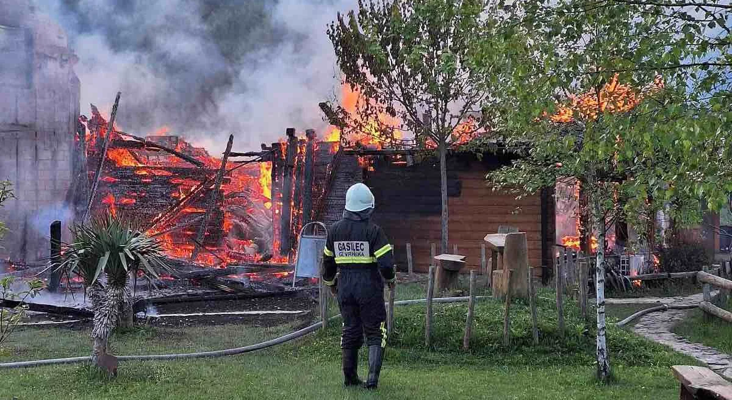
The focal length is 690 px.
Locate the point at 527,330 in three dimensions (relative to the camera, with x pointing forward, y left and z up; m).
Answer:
(9.77, -2.31, -1.86)

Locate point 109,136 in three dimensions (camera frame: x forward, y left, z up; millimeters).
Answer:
(18922, 7080, 1759)

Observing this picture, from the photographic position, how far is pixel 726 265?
60.0 feet

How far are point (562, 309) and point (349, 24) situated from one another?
9753 mm

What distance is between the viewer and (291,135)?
1908cm

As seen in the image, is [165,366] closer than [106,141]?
Yes

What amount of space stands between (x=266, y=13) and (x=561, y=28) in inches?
785

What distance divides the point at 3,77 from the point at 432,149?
1194 cm

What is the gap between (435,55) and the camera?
15945 mm

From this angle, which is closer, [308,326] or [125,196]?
[308,326]

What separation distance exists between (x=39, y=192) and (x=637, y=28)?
17.6 m

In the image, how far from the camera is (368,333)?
700 centimetres

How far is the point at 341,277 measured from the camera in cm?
715

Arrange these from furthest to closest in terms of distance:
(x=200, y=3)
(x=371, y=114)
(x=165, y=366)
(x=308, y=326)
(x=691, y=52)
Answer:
1. (x=200, y=3)
2. (x=371, y=114)
3. (x=308, y=326)
4. (x=165, y=366)
5. (x=691, y=52)

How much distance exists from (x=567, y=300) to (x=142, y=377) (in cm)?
751

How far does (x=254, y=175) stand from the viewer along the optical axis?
67.2ft

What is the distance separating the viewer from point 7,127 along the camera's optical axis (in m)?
18.9

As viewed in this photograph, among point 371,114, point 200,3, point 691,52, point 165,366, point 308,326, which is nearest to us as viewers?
point 691,52

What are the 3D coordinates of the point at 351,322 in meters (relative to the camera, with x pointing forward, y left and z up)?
(7.09, 0.15, -1.27)

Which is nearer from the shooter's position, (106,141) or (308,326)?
(308,326)

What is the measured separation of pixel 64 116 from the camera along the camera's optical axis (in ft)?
65.2

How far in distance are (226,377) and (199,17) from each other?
19085mm

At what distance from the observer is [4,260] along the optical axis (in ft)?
60.8
